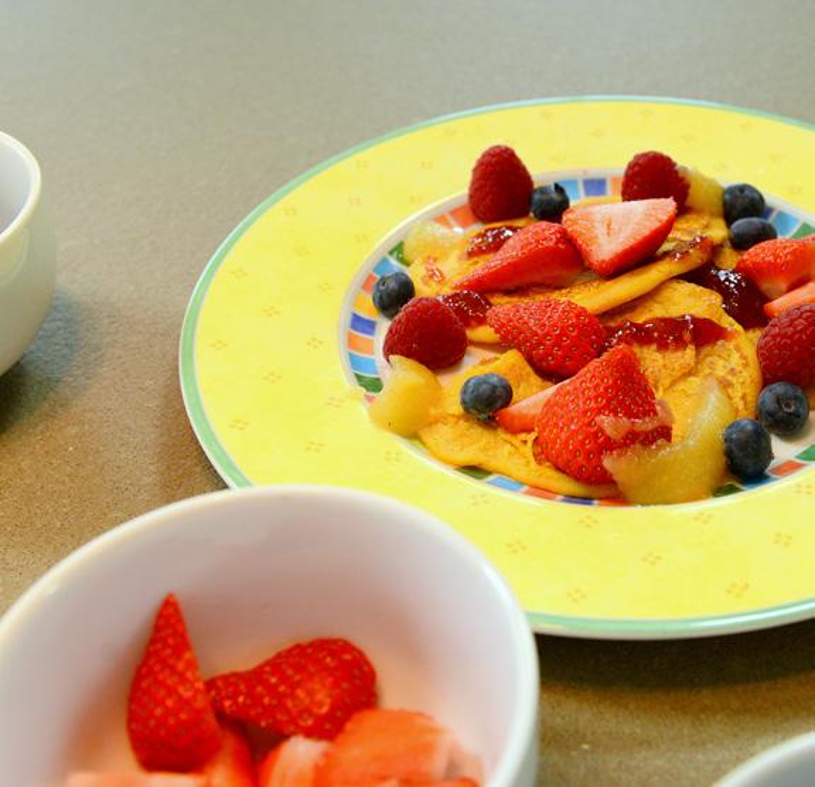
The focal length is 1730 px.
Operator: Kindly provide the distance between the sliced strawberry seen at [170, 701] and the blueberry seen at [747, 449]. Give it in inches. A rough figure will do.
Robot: 7
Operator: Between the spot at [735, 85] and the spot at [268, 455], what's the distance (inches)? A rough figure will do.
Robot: 12
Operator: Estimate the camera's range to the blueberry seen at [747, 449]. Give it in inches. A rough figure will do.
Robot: 18
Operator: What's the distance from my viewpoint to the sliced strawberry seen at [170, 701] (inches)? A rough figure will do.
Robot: 14
